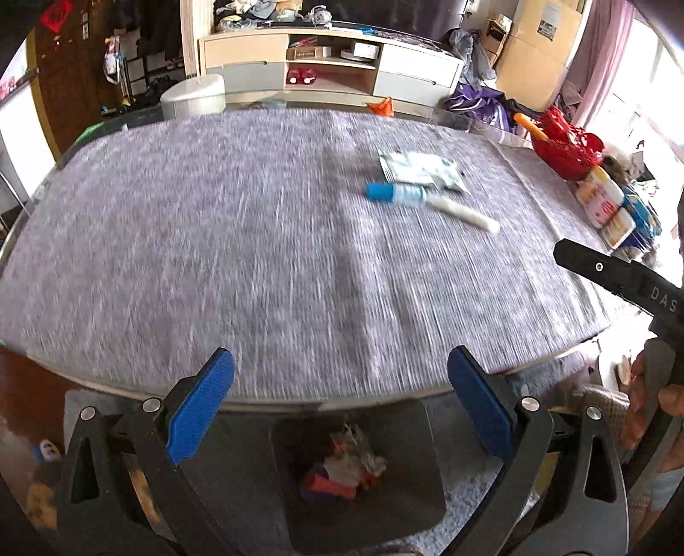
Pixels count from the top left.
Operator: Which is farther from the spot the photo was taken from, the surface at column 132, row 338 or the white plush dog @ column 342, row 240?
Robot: This image doesn't seem to have a white plush dog in it.
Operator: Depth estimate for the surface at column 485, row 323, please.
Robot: 18.7 cm
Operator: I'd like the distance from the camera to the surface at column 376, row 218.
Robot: 23.1 cm
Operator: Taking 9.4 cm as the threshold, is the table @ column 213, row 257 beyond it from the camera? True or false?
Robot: true
